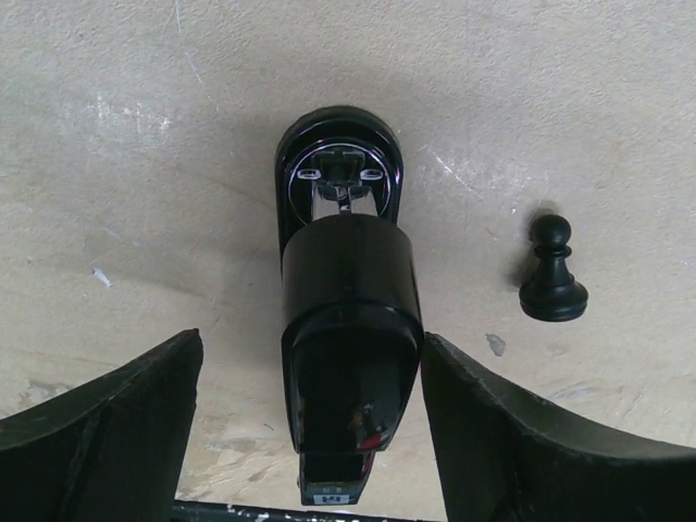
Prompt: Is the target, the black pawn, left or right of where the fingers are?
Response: right

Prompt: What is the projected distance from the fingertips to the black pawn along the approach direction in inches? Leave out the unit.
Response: 0.4

